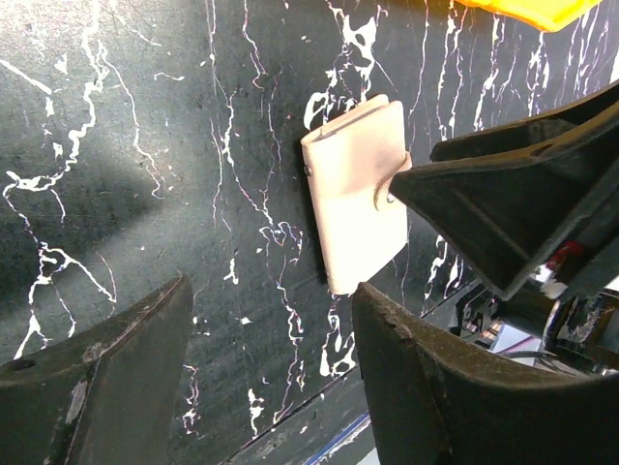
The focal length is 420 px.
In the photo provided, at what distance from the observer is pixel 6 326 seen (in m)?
0.150

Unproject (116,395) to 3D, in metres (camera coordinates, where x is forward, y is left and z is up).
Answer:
(0.077, 0.037, -0.032)

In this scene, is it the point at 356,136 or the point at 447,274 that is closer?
the point at 356,136

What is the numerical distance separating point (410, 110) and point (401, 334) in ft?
0.745

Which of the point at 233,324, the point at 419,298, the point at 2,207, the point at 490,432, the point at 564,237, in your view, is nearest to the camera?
the point at 490,432

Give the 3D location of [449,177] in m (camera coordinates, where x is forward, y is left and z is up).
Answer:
(0.201, -0.065, 0.025)

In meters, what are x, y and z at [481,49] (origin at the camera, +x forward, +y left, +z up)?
(0.330, -0.131, 0.139)

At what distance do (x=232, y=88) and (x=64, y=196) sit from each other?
3.40 inches

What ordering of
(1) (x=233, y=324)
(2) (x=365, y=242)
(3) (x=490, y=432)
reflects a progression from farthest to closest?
(2) (x=365, y=242), (1) (x=233, y=324), (3) (x=490, y=432)

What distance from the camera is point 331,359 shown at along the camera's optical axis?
0.315 meters

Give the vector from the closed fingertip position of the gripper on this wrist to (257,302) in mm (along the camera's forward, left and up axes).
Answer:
(93, 16, -22)

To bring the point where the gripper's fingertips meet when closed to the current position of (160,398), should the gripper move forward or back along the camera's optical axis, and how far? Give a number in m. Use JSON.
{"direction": "back", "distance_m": 0.042}

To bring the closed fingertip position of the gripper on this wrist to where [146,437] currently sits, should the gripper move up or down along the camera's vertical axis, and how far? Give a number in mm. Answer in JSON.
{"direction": "down", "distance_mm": 30}

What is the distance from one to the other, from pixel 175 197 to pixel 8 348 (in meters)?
0.090

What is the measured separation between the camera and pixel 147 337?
96 millimetres

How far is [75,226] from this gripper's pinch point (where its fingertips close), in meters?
0.081

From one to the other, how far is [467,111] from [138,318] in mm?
318

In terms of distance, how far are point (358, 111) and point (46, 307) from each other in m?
0.189

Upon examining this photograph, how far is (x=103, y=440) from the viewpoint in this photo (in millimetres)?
71

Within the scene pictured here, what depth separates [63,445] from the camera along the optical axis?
0.191 ft

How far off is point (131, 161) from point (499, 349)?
52.5cm

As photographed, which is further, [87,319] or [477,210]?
[477,210]

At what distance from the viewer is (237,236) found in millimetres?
217

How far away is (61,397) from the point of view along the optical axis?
0.057 metres

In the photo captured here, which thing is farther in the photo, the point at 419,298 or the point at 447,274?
the point at 447,274

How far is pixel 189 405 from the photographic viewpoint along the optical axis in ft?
0.748

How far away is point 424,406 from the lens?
78 mm
